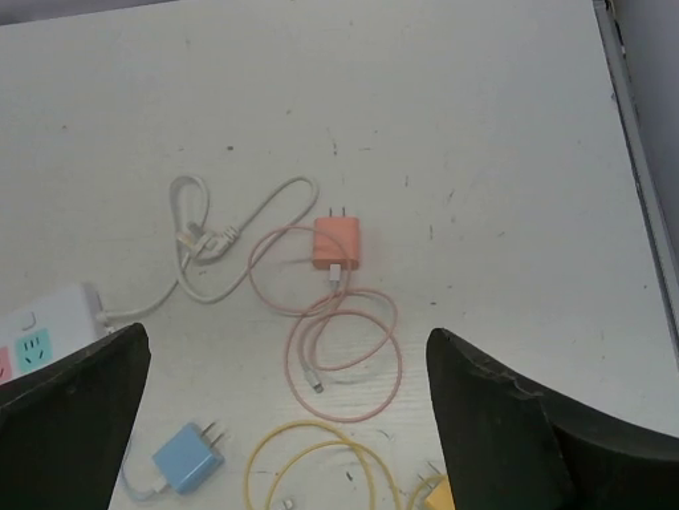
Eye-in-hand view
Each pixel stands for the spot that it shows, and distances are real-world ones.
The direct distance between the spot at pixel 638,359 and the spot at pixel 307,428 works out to 284 mm.
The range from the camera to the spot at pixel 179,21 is 627 mm.
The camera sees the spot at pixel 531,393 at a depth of 96 mm.
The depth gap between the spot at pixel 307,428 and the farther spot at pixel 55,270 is 80 mm.
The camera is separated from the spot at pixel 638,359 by 439 mm.
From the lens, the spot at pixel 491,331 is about 460 mm away.
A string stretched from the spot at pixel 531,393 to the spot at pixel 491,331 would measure 378 mm.
